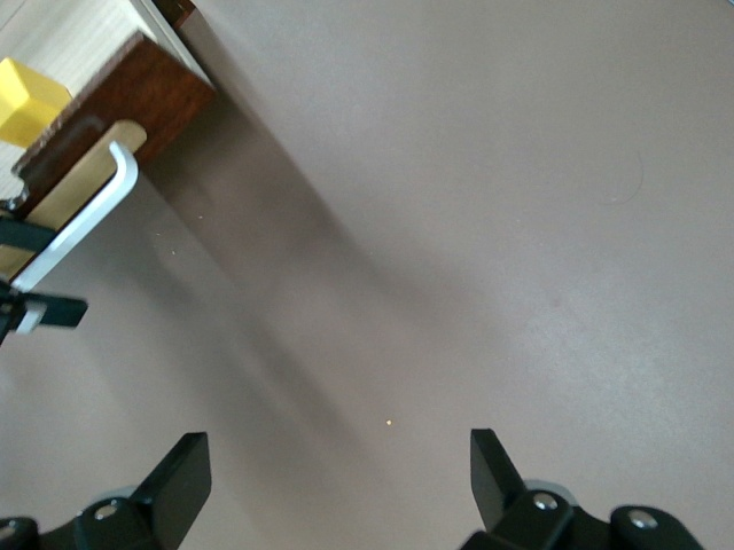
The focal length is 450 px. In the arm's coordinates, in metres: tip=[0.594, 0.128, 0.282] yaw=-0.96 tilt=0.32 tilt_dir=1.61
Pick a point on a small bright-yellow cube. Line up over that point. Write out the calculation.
Small bright-yellow cube: pixel (31, 97)
Where the gripper would land: (435, 351)
Error right in the image ≈ -0.329 m
Error up in the image ≈ 0.231 m
Image right, in the arm's axes = (cos(yaw), sin(yaw)) = (cos(-0.96), sin(-0.96)) = (0.574, -0.819)
Image up, in the arm's axes = (-sin(yaw), cos(yaw)) = (0.819, 0.574)
Move = error right * image right + error up * image up = -0.329 * (0.574, -0.819) + 0.231 * (0.819, 0.574) = (0.000, 0.402) m
Target = tip + move = (0.594, 0.128) + (0.000, 0.402) = (0.594, 0.530) m
Length of the move = sqrt(0.000^2 + 0.402^2) = 0.402 m
Lined up to begin with (within 0.02 m)? 0.402 >= 0.02, so no
